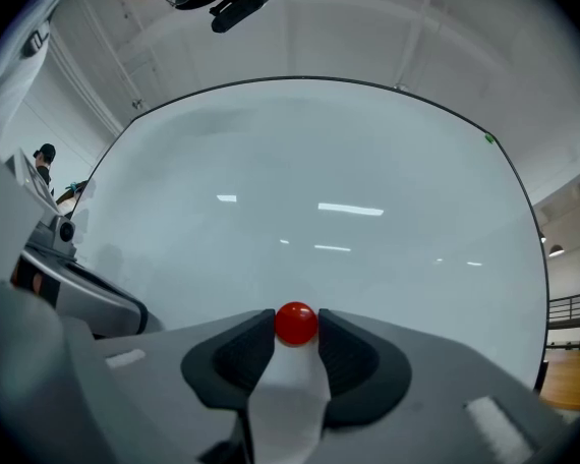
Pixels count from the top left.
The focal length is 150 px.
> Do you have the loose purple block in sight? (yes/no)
No
> Find a small red round magnet. Give the pixel, then the depth in mm. Not visible? Then just say "NOT_FOUND".
(295, 322), 104mm
